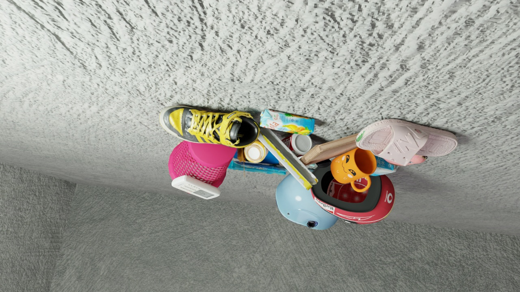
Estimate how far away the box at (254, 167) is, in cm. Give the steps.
Edges: (229, 164), (287, 170)
Actual size across the line of sight: about 20.6 cm
Size in pixels = sqrt((287 - 229)^2 + (170 - 164)^2) = 58 px
Focal length: about 370 px
Distance = focal length * actual size / size in pixels = 370 * 20.6 / 58 = 131.4 cm
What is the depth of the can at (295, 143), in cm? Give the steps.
Edges: (282, 141), (312, 141)
Actual size across the line of sight: about 8.2 cm
Size in pixels = 312 - 282 = 30 px
Distance = focal length * actual size / size in pixels = 370 * 8.2 / 30 = 101.1 cm
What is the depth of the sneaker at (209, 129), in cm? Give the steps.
Edges: (159, 121), (259, 131)
Actual size across the line of sight: about 23.5 cm
Size in pixels = sqrt((259 - 159)^2 + (131 - 121)^2) = 100 px
Distance = focal length * actual size / size in pixels = 370 * 23.5 / 100 = 87.0 cm
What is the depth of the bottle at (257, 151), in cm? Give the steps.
Edges: (246, 159), (265, 147)
Actual size across the line of sight: about 6.3 cm
Size in pixels = sqrt((265 - 246)^2 + (159 - 147)^2) = 22 px
Distance = focal length * actual size / size in pixels = 370 * 6.3 / 22 = 106.0 cm
